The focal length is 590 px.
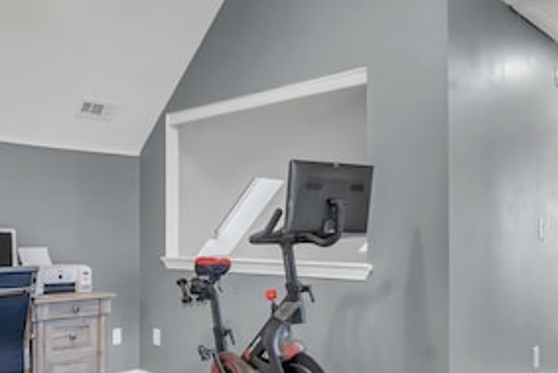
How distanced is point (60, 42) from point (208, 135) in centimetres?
160

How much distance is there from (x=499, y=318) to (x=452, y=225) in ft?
2.64

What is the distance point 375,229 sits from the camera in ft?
11.1

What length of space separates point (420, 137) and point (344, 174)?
20.5 inches

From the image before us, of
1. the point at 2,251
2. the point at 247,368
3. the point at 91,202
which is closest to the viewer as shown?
the point at 247,368

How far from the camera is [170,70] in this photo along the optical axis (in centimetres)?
444

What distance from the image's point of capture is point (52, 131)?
4098 mm

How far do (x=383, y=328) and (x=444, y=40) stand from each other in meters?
1.52

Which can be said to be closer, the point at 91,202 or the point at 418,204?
the point at 418,204

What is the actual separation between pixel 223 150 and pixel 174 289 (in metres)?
1.31

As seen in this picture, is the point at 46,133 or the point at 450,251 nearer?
the point at 450,251

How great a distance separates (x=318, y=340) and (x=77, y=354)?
58.7 inches

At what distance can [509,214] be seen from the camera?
377cm

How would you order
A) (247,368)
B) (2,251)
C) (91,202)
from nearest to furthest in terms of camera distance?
(247,368)
(2,251)
(91,202)

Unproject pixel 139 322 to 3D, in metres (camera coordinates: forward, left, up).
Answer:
(4.65, 1.16, -1.13)

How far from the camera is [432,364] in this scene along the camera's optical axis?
3.10 meters

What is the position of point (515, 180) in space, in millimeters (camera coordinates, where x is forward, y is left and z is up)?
(3875, -1378, 12)

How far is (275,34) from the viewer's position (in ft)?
13.0

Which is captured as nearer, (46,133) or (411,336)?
(411,336)

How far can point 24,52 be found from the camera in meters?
3.57

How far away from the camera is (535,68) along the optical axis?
168 inches

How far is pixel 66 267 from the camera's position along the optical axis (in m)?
3.65

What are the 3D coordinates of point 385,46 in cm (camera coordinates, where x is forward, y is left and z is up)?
(345, -54, 74)
